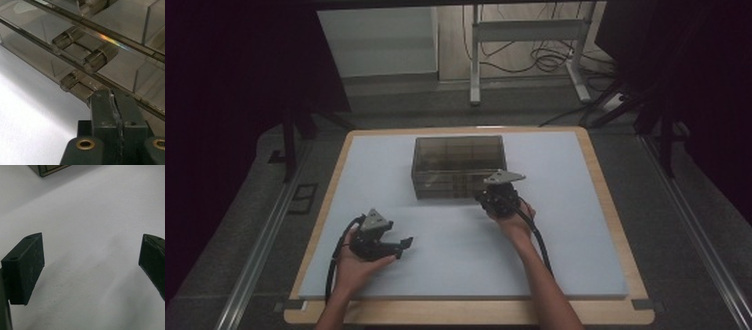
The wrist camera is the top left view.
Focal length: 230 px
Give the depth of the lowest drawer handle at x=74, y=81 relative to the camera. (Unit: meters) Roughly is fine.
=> Around 0.16 m.
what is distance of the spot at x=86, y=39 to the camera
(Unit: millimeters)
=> It's roughly 127 mm from the lens.
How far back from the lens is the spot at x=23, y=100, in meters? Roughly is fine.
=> Roughly 0.18 m.
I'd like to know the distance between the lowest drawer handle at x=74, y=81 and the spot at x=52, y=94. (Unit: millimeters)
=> Just about 30 mm.
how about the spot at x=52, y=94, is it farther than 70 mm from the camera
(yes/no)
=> Yes.
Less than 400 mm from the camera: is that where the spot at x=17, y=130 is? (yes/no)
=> Yes.
